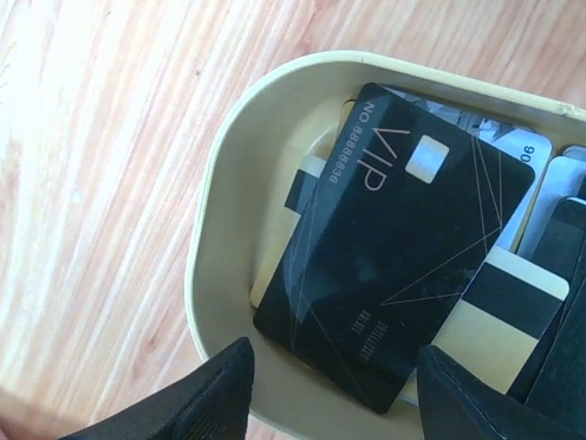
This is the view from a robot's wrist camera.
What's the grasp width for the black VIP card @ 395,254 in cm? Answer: about 5.9 cm
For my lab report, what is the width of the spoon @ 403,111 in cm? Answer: I can't spot any spoon.
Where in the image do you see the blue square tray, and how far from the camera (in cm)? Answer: I can't find the blue square tray in this picture.
